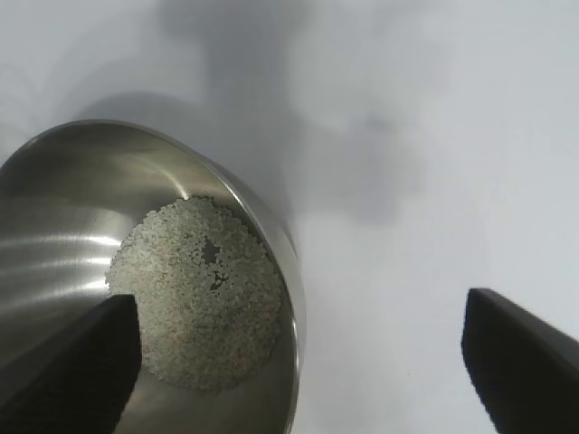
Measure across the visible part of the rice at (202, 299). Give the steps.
Real size: about 12.6 cm
Opposite edges: (161, 208), (239, 382)
Size in the image = sqrt((239 - 161)^2 + (382 - 208)^2) = 191 px
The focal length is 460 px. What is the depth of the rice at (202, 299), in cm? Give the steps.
Depth = focal length * real size / size in the image = 460 * 12.6 / 191 = 30.3 cm
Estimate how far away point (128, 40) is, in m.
0.34
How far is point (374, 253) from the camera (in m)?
0.29
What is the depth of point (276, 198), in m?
0.30
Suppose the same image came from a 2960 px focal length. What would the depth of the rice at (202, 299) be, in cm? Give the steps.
Depth = focal length * real size / size in the image = 2960 * 12.6 / 191 = 195.3 cm
